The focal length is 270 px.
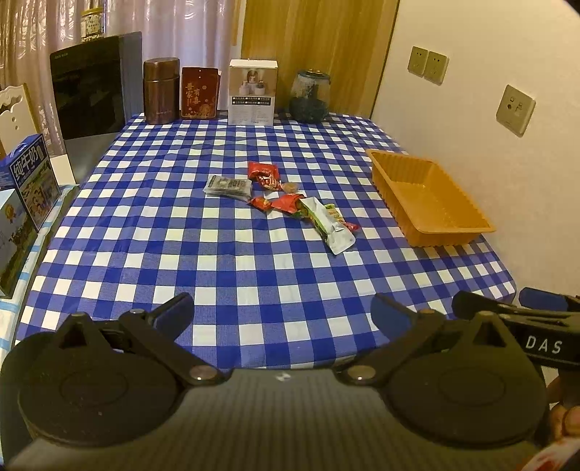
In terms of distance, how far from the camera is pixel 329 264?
39.8 centimetres

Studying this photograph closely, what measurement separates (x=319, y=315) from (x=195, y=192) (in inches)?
12.65

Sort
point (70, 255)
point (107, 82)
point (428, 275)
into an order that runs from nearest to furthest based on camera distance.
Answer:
1. point (70, 255)
2. point (428, 275)
3. point (107, 82)

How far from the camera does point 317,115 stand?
2.614 ft

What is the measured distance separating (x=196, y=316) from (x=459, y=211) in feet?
1.821

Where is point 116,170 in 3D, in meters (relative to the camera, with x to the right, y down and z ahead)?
(-0.366, -0.130, 0.510)

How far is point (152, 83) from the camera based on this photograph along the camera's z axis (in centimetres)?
62.3

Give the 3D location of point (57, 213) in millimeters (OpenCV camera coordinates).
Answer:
(-846, -56, 755)

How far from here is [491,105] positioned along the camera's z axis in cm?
42.9

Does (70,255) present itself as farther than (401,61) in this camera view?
No

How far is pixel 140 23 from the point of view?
110.1 centimetres

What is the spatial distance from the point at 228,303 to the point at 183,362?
27.6 centimetres

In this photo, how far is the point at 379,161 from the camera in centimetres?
58.2

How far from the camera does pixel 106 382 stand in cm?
4.7

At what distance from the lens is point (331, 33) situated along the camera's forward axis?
708 mm

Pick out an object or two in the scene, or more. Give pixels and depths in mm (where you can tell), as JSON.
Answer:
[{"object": "grey packet", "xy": [228, 187], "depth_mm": 483}, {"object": "glass jar", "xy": [310, 96]}, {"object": "brown canister", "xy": [161, 90], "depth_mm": 646}, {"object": "orange plastic tray", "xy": [431, 199], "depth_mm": 579}, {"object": "white box", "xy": [252, 91], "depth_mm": 685}, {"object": "red box", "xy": [200, 91], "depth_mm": 689}]

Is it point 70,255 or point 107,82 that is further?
point 107,82

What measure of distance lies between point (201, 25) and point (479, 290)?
1745 mm
